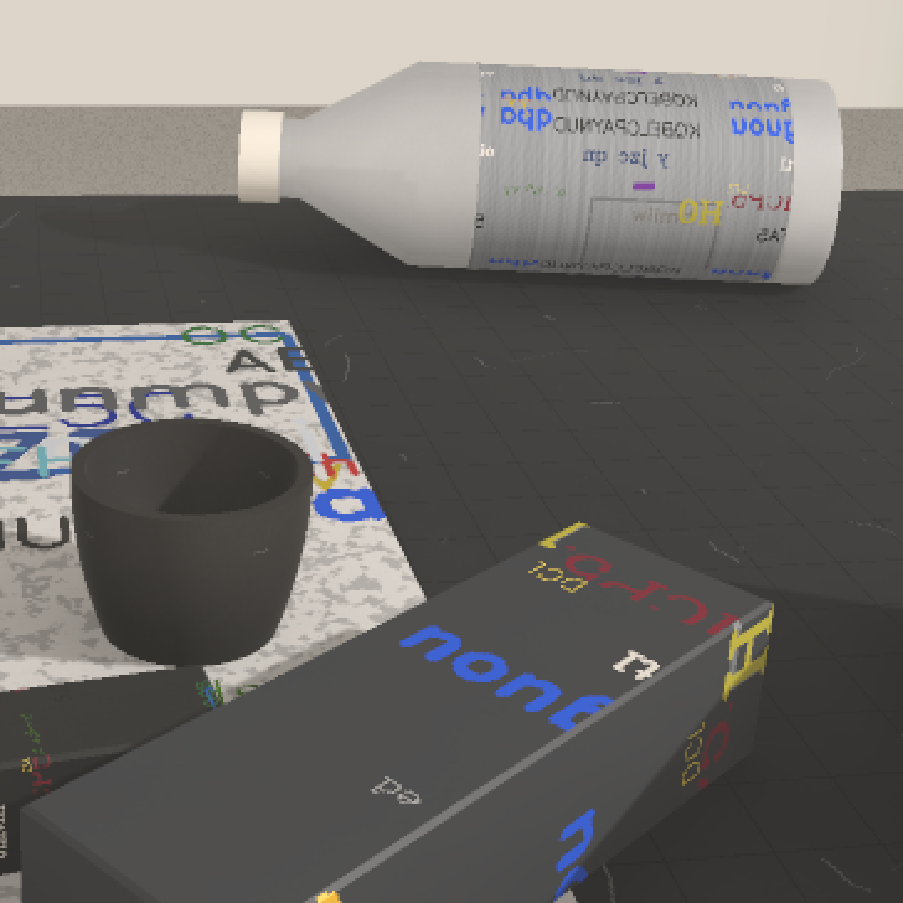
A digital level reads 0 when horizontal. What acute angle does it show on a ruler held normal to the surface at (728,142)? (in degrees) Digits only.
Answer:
34
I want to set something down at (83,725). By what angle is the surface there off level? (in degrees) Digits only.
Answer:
0
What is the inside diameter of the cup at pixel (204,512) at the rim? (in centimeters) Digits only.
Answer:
4.2
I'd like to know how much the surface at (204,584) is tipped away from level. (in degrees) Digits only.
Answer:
82
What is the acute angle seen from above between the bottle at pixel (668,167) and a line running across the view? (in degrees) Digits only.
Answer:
3
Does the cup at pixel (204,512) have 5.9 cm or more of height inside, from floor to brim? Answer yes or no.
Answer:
no
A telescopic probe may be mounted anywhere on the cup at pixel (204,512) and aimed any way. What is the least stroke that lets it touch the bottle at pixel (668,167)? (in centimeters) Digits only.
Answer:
19.2
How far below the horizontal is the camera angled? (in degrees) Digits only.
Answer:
24
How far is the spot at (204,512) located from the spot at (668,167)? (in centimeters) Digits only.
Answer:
23.1
